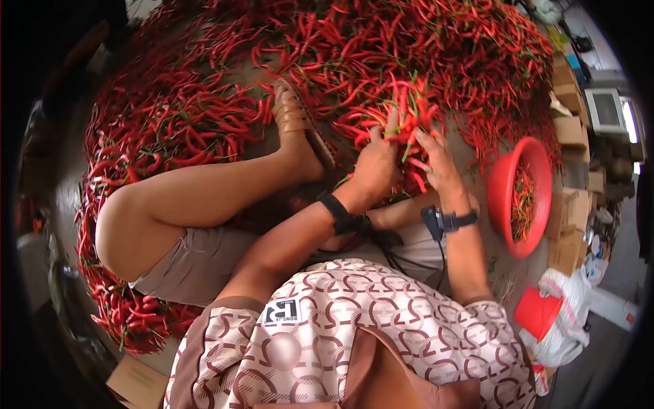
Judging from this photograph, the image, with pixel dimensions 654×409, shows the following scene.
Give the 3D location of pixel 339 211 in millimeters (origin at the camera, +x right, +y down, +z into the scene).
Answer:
(7, 1, 313)

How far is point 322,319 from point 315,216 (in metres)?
0.154

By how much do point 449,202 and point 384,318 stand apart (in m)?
0.232

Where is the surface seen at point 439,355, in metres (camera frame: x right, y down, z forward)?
(0.099, 0.137, 0.145)

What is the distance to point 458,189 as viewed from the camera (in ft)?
1.009

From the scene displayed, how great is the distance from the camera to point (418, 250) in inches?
17.35

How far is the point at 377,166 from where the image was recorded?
1.063 ft

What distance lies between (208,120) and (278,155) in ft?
0.620

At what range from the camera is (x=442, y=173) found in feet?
1.008

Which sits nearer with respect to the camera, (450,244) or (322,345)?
(322,345)

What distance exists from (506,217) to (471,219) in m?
0.347

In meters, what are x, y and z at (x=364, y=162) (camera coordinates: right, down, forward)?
(0.051, -0.082, 0.347)

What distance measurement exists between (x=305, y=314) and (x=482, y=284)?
0.300 metres

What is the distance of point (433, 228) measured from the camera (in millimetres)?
379

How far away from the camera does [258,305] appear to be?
19.8 centimetres

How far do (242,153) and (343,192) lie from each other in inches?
10.50

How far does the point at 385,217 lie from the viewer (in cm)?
48.1

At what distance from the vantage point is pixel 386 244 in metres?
0.438

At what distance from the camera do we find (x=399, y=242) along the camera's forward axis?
43.6cm
